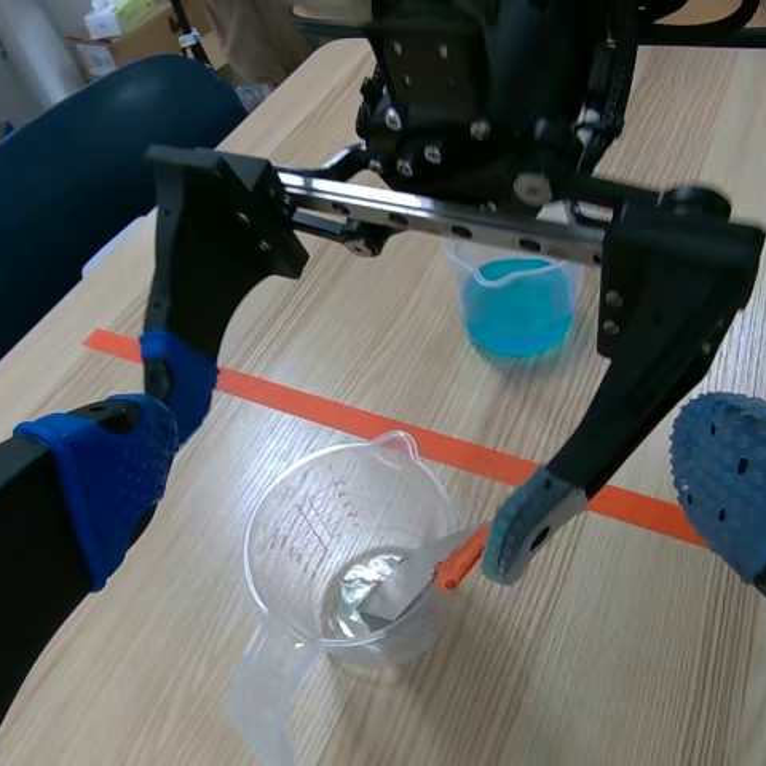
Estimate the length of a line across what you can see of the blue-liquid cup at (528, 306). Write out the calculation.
True size ≈ 7.5 cm
Opposite edges: (460, 294), (573, 314)
Apparent size = √((573 - 460)² + (314 - 294)²) = 115 px
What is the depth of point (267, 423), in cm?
43.2
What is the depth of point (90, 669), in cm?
34.8
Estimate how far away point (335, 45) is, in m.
0.780
